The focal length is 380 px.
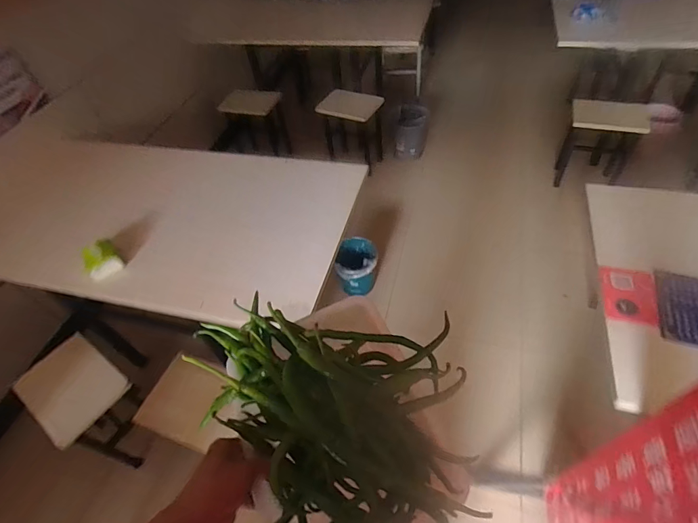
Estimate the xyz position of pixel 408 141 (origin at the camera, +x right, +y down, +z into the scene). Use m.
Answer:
(0.383, -0.763, 2.449)

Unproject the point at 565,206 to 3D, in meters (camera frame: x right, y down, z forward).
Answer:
(1.187, -0.300, 2.079)

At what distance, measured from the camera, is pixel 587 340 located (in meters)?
1.523

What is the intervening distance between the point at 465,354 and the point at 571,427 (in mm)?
502

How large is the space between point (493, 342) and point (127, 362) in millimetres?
1588

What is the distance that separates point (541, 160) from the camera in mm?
2390

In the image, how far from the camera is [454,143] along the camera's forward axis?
2.717 m

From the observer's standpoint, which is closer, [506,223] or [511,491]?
[511,491]

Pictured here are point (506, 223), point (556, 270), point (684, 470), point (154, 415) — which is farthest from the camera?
point (506, 223)

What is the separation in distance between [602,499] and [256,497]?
0.834 m

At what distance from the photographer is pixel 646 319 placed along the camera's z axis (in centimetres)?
86.8

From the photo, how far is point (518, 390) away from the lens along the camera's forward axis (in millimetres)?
1543

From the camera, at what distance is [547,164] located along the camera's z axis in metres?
2.356

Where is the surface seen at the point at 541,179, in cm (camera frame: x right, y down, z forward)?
(114.1, -48.5, 225.6)

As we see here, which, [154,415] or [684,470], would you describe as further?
[154,415]

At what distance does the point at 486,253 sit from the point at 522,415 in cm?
84.1

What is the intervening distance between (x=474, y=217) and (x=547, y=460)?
4.097 feet

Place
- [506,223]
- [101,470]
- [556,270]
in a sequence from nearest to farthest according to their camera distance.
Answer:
[101,470], [556,270], [506,223]

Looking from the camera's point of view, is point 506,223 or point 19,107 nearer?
point 19,107

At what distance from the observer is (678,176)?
6.926 feet

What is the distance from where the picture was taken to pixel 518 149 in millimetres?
2523

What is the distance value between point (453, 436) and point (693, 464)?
980 millimetres

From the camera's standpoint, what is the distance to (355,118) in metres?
2.293
